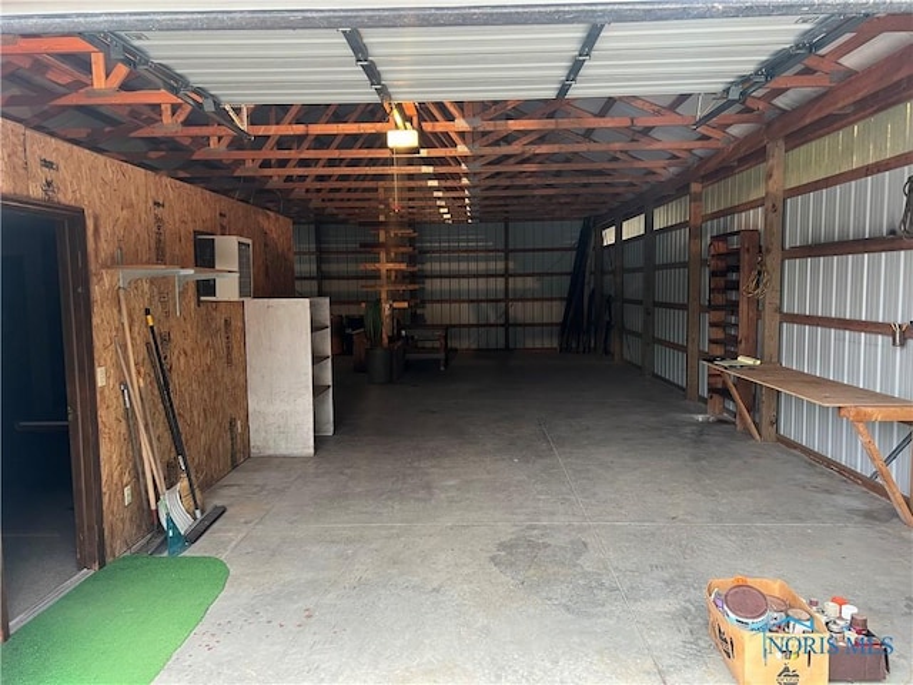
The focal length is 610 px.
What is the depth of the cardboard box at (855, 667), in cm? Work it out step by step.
Endpoints: (829, 665), (889, 665)
Real size ≈ 24.4 cm
Size in pixels = 889 − 829 = 60 px
Distance from the camera = focal length × real size ÷ size in pixels = 610 × 24.4 ÷ 60 = 248.1 cm
